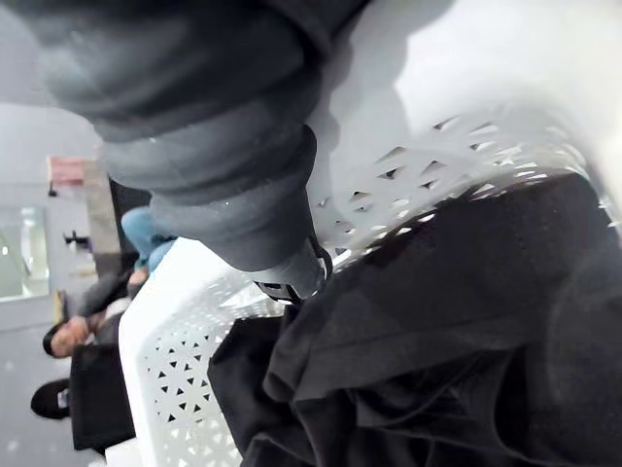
Input: Distance of the black cloth seen at (467, 341) from the lens? No need to be exact. Tell me briefly.
Output: About 4 in from the camera.
Input: Distance of the point at (325, 131) from the lens? No need to be exact. Tell me briefly.
Output: About 3 in from the camera.
Input: Distance of the point at (432, 324) from the lens? No need to be exact. Tell me briefly.
Output: About 4 in from the camera.
Input: Distance of the point at (343, 318) from the lens? No need to be exact. Tell me briefly.
Output: About 5 in from the camera.
Input: Distance of the point at (209, 317) from the lens? No need to be exact. Tell me briefly.
Output: About 7 in from the camera.
Input: In this photo, does the point at (194, 195) lie less than 5.9 in from the point the shot was taken from? Reply YES or NO.
Output: YES
Input: Not the pixel distance, the real one: how far is the black cloth seen at (467, 341) from the point at (209, 317)? No need to be exact. Answer in a sentence.
Output: I'd say 6 in.
